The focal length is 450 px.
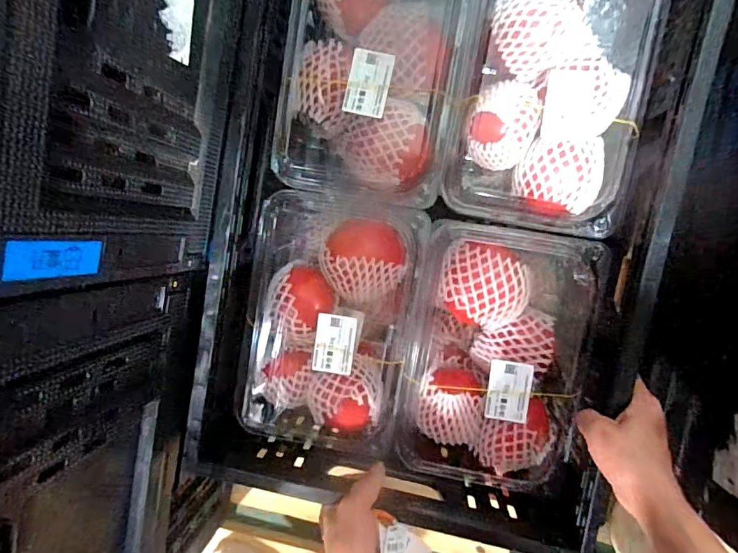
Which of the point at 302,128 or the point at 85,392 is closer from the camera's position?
the point at 85,392

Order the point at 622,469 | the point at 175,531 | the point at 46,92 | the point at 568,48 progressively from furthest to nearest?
1. the point at 175,531
2. the point at 568,48
3. the point at 622,469
4. the point at 46,92

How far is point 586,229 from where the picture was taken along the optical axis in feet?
1.463

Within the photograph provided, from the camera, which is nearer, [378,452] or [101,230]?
[101,230]

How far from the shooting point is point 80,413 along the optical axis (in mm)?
318

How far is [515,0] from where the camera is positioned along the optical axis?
0.410 metres

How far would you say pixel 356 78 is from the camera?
43.0 centimetres

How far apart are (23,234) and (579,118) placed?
441mm

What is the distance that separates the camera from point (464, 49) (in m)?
0.436

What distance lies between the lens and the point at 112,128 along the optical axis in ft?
0.912

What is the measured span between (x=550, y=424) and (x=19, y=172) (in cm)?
49.5

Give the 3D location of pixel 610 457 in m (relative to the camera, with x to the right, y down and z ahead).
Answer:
(0.195, 0.146, 0.362)

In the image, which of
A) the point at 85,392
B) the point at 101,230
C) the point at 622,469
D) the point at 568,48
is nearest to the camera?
the point at 101,230

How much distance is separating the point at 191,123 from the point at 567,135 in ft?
1.113

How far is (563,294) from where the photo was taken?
0.504m

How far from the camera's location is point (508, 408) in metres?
0.447

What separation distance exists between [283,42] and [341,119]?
0.302 feet

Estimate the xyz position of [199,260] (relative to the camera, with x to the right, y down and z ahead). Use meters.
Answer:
(-0.153, -0.014, 0.405)

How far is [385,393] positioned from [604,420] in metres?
0.208

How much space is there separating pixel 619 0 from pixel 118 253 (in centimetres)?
46.1

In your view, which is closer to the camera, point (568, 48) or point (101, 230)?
point (101, 230)

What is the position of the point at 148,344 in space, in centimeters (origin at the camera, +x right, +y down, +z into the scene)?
(-18.6, 5.8, 37.9)

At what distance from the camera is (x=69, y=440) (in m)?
0.316
